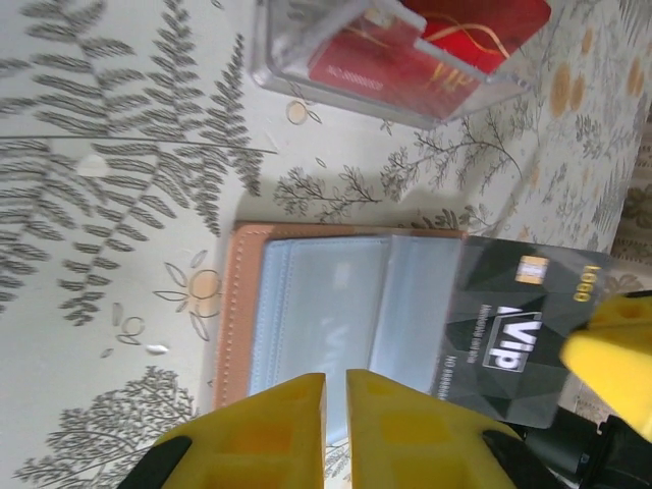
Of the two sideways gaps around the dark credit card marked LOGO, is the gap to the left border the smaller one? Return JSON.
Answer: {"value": "no"}
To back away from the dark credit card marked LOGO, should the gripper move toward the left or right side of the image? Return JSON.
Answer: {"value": "left"}
